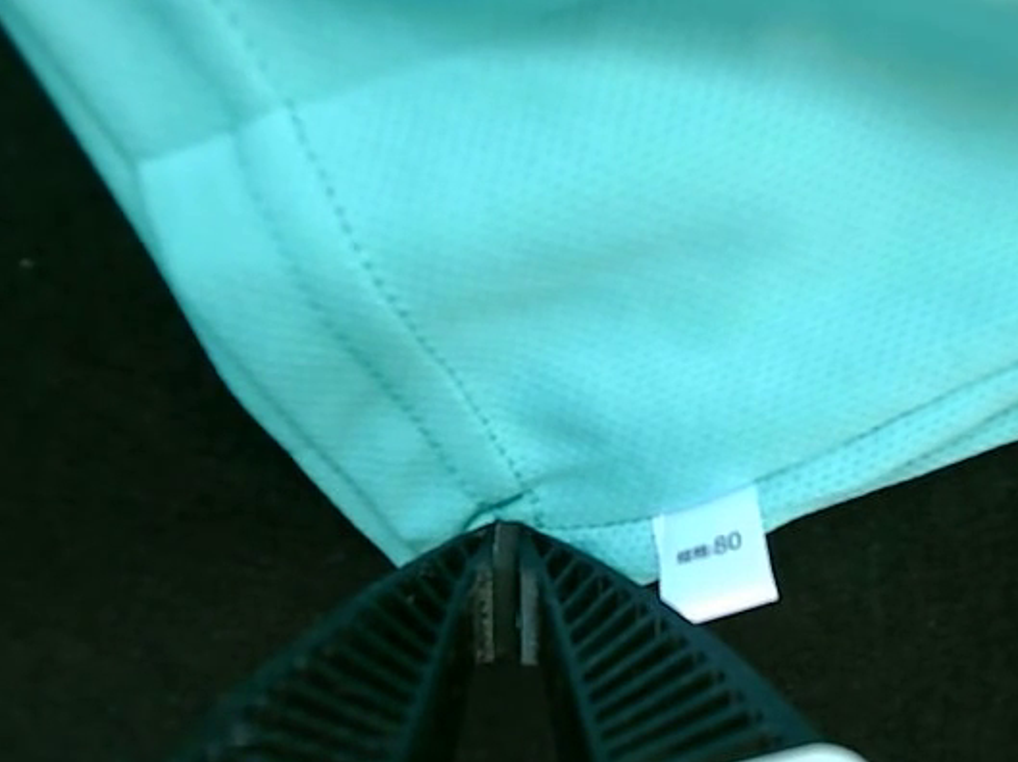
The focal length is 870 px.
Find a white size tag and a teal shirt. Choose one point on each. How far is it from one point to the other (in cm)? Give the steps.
White size tag: at (714, 555), depth ≈ 13.3 cm
Teal shirt: at (716, 262), depth ≈ 12.6 cm
Difference in the image plane ≈ 4.4 cm
Depth difference = 13.3 - 12.6 = 0.7 cm
Distance = sqrt(difference in the image plane^2 + depth difference^2) = sqrt(4.4^2 + 0.7^2) = 4.5 cm
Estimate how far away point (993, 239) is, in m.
0.13
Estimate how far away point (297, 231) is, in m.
0.12
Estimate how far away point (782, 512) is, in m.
0.14
